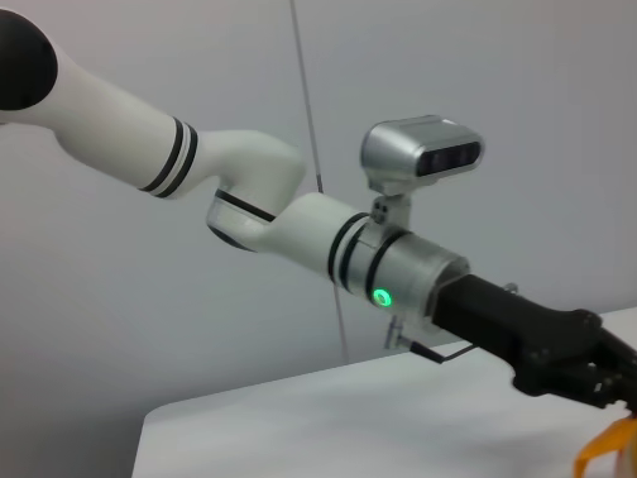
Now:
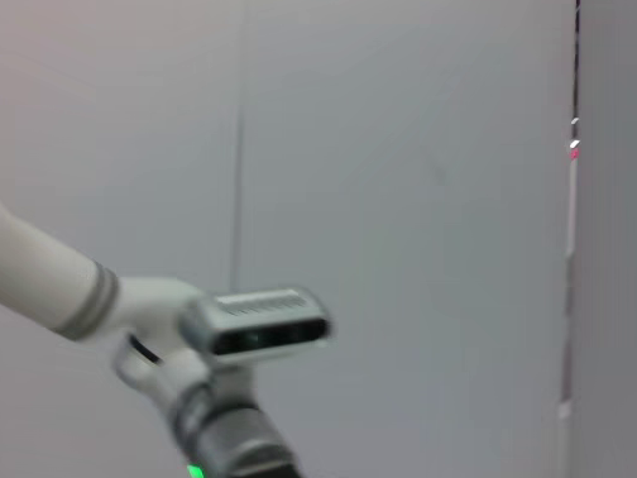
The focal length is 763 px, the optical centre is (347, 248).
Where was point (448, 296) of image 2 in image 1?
[523, 91]
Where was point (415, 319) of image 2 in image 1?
[491, 120]
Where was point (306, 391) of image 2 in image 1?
hidden
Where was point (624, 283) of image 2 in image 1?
out of view
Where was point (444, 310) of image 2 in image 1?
[521, 106]
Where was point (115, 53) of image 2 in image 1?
out of view
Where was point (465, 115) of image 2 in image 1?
out of view
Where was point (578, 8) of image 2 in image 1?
out of view
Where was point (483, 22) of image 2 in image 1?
out of view
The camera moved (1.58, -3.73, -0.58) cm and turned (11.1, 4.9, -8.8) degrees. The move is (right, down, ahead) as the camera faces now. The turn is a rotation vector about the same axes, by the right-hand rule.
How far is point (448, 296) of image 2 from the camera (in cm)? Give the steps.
Same point in image 1: (523, 91)
Lens distortion: small
With the camera's turn undone = (523, 91) rotated by (-11.1, -4.9, 8.8) degrees = (463, 265)
Shift in y = 265 - 296 = -31 px
Pixels from centre = 265 - 248 = 17 px
Depth = (focal length * move down - pixels from centre * move ahead) / shift = (763 * (-3.73) - 17 * (-0.58)) / (-31) = (-2845.99 - (-9.86)) / (-31) = -2836.13 / (-31) = 91.5 cm
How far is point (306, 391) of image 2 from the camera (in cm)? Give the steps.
Same point in image 1: hidden, so can't triangulate
Depth: about 86.9 cm
